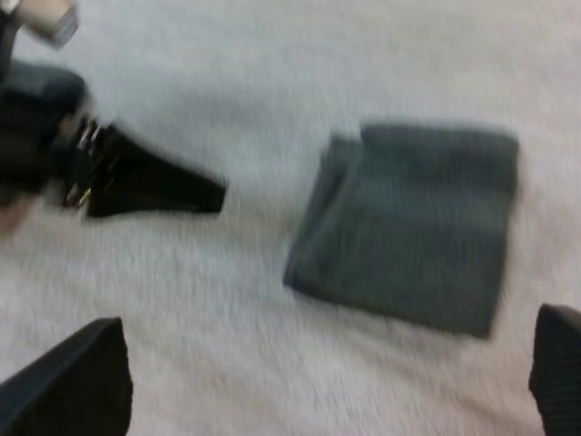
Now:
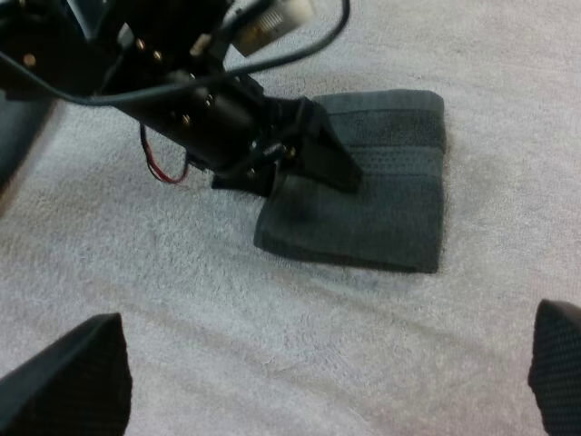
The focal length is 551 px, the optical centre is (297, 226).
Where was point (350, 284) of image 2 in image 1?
[393, 342]
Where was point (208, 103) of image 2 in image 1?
moved
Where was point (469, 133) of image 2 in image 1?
[545, 174]
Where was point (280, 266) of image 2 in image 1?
[313, 312]
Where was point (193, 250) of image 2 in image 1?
[218, 285]
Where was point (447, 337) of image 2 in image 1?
[503, 419]
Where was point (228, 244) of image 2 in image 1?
[256, 282]
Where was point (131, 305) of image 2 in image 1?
[147, 340]
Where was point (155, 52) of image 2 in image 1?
moved
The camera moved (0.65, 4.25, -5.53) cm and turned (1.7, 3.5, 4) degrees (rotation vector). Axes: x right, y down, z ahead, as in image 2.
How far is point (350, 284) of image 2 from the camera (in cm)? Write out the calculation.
Same point in image 1: (393, 342)
Lens distortion: small
Without the rotation = (393, 342) rotated by (-1.7, -3.5, -4) degrees = (368, 352)
Disparity in y = 352 - 284 = 68 px
Pixels from centre = 352 - 226 = 126 px
Depth = (focal length * move down - pixels from centre * move ahead) / disparity = (551 * 4.25 - 126 * (-5.53)) / 68 = (2341.75 - (-696.78)) / 68 = 3038.53 / 68 = 44.7 cm
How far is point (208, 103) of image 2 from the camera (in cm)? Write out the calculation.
Same point in image 1: it moved, so can't triangulate
Estimated depth ~ 35.9 cm
